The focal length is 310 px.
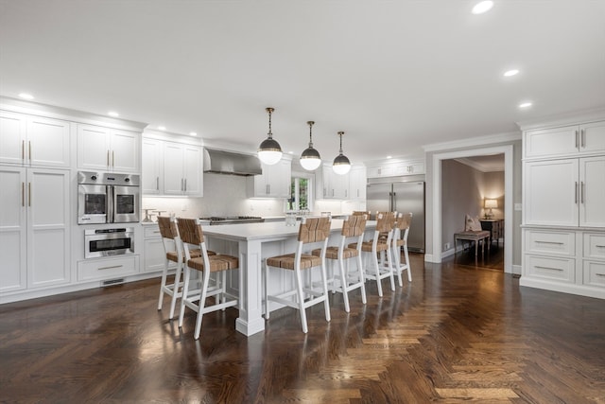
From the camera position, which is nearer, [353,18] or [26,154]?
[353,18]

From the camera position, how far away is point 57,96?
11.0 feet

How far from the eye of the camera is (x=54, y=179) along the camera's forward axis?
12.4 feet

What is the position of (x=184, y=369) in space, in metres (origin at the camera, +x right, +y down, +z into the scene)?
(-0.80, 1.14, 2.09)

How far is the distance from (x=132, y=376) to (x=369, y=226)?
3116 mm

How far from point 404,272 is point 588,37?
3.67 m

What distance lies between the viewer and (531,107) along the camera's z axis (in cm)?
373

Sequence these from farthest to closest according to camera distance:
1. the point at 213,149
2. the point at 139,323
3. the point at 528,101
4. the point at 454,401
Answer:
the point at 213,149, the point at 528,101, the point at 139,323, the point at 454,401

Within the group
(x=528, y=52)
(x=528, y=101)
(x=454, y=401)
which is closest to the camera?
(x=454, y=401)

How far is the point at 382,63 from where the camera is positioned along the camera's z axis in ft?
8.44

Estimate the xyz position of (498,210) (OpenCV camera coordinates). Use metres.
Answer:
(5.71, 0.25, 8.89)

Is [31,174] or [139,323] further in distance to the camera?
[31,174]

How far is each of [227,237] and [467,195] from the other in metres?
7.08

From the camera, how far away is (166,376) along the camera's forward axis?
201 centimetres

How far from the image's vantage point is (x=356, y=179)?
27.6 feet

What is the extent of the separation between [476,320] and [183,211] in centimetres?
472

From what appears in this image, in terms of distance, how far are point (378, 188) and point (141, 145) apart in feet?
17.5

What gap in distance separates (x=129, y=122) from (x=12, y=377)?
3.34 metres

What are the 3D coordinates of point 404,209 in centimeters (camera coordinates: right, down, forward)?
(235, 17, 707)

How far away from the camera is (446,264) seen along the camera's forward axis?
5.74 meters

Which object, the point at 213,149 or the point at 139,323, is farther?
the point at 213,149

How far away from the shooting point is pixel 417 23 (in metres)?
2.01

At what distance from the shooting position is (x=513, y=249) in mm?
5031
